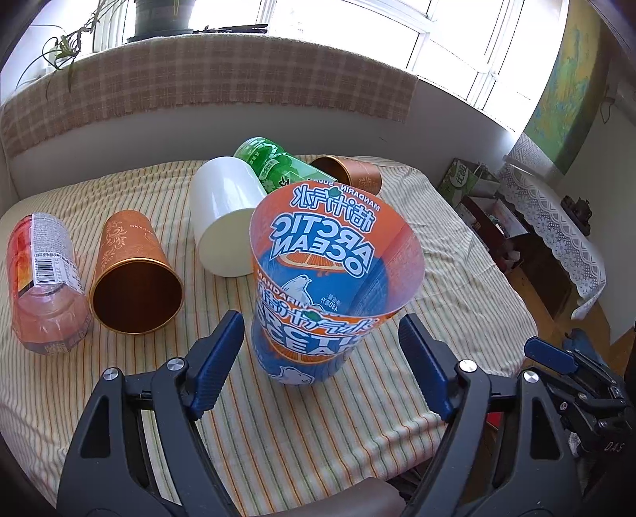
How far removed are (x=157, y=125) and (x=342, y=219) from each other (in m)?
0.41

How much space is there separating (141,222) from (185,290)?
6.7 centimetres

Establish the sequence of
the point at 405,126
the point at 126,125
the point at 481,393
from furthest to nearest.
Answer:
1. the point at 405,126
2. the point at 126,125
3. the point at 481,393

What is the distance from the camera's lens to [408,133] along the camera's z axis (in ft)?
1.74

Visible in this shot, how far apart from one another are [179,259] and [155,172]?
16.0 centimetres

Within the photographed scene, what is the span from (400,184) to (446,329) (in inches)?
9.60

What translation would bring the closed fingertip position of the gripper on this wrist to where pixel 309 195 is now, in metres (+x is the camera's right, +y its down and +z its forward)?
(-0.004, -0.059, -0.028)

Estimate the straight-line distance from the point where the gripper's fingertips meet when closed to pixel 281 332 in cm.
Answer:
4.4

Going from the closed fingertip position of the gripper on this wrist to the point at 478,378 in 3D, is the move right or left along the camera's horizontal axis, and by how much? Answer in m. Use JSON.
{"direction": "right", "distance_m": 0.052}

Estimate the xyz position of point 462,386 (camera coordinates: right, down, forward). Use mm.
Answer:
(46, 43, 60)

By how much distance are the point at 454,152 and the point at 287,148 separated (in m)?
0.54

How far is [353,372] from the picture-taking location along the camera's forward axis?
0.563ft

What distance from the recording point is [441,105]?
48.9 centimetres

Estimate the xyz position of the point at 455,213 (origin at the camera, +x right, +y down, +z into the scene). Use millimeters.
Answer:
(239, -69, 379)

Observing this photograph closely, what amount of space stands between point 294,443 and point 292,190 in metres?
0.15

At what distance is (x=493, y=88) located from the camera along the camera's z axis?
1204 millimetres

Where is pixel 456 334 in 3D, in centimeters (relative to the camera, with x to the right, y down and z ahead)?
(14.1, 8.3, 21.3)

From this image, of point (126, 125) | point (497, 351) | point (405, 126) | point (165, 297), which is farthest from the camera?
point (405, 126)

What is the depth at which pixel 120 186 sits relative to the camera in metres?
0.23

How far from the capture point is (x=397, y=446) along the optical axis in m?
0.13

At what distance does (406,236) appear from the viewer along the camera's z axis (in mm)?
96

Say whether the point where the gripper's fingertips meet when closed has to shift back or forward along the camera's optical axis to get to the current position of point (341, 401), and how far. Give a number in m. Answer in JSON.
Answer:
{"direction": "forward", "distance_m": 0.023}

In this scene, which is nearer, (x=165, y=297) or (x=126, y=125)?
(x=165, y=297)

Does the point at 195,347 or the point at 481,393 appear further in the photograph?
the point at 195,347

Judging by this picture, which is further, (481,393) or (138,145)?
(138,145)

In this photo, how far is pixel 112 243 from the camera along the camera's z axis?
12.1 cm

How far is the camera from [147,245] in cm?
13.2
